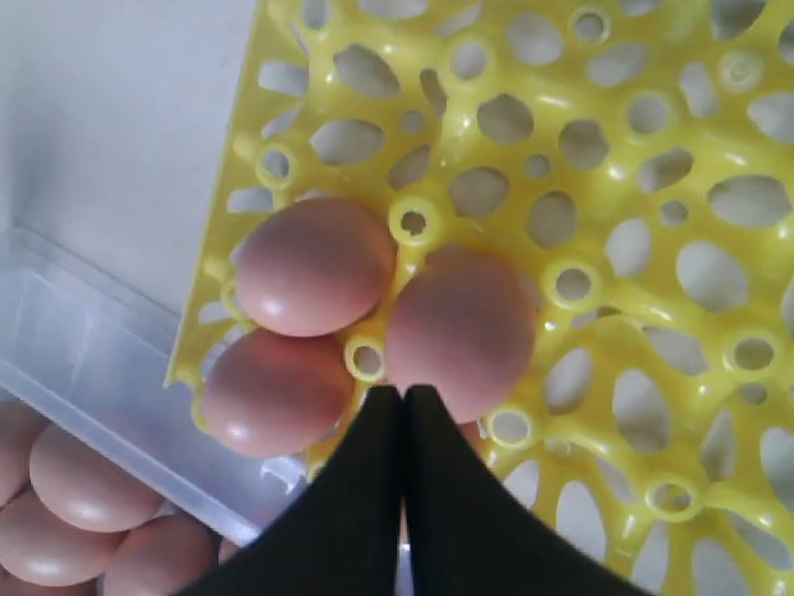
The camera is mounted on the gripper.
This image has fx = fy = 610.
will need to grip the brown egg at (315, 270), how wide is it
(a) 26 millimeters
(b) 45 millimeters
b

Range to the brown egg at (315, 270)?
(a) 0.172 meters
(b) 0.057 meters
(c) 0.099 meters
a

